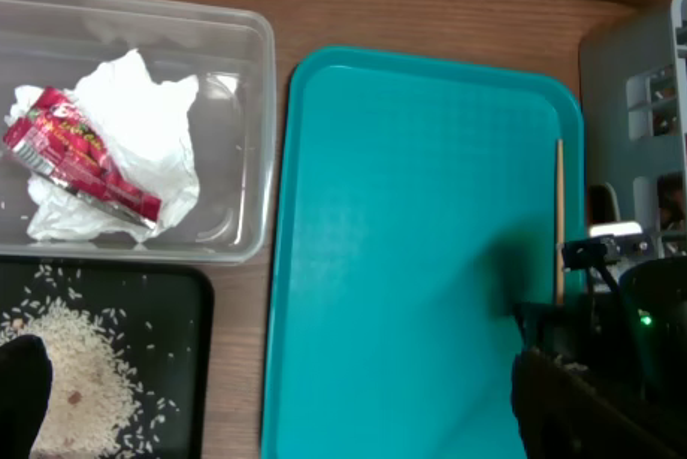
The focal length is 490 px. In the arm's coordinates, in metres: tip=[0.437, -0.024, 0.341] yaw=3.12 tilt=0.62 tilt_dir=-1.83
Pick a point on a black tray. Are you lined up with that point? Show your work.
Black tray: pixel (165, 293)
Spot straight below the gripper: (214, 283)
Gap right in the image ≈ -0.043 m
Gap up in the image ≈ -0.009 m
Image right, in the arm's axes = (cos(yaw), sin(yaw)) = (cos(3.12), sin(3.12)) = (-1.000, 0.022)
Image up, in the arm's axes = (-sin(yaw), cos(yaw)) = (-0.022, -1.000)
Move = gap right · image right + gap up · image up = -0.043 · (-1.000, 0.022) + (-0.009) · (-0.022, -1.000) = (0.043, 0.008) m
New position = tip + move = (0.437, -0.024) + (0.043, 0.008) = (0.480, -0.016) m
Distance to move = √(0.043² + 0.008²) = 0.044 m
Lined up (within 0.02 m)? 0.044 ≥ 0.02, so no
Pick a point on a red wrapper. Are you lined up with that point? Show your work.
Red wrapper: pixel (51, 139)
Spot straight below the gripper: (214, 283)
Gap right in the image ≈ -0.132 m
Gap up in the image ≈ 0.112 m
Image right, in the arm's axes = (cos(yaw), sin(yaw)) = (cos(3.12), sin(3.12)) = (-1.000, 0.022)
Image up, in the arm's axes = (-sin(yaw), cos(yaw)) = (-0.022, -1.000)
Move = gap right · image right + gap up · image up = -0.132 · (-1.000, 0.022) + 0.112 · (-0.022, -1.000) = (0.130, -0.115) m
New position = tip + move = (0.437, -0.024) + (0.130, -0.115) = (0.567, -0.139) m
Distance to move = √(0.130² + (-0.115)²) = 0.174 m
Lined up (within 0.02 m)? 0.174 ≥ 0.02, so no
